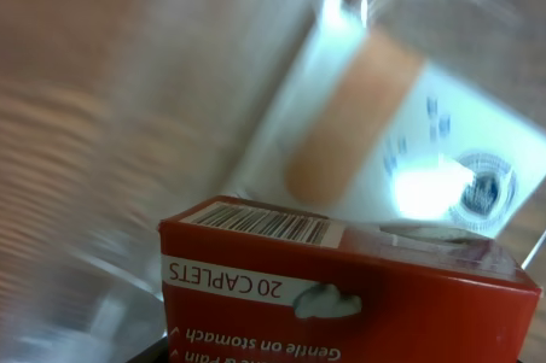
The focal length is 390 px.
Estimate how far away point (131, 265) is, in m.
0.168
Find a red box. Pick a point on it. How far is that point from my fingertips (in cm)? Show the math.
Where the fingertips would meet: pixel (318, 358), depth ~ 9.5 cm
Red box: pixel (348, 326), depth ~ 6.2 cm
Forward = object depth - fingertip depth = 6.2 - 9.5 = -3.3 cm
Right of the fingertips ~ 0.5 cm
Down from the fingertips ~ -1.7 cm
Straight-line distance = sqrt(forward**2 + right**2 + down**2) = sqrt((-3.3)**2 + 0.5**2 + (-1.7)**2) = 3.7 cm
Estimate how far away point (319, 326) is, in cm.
6.2
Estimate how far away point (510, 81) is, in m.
0.151
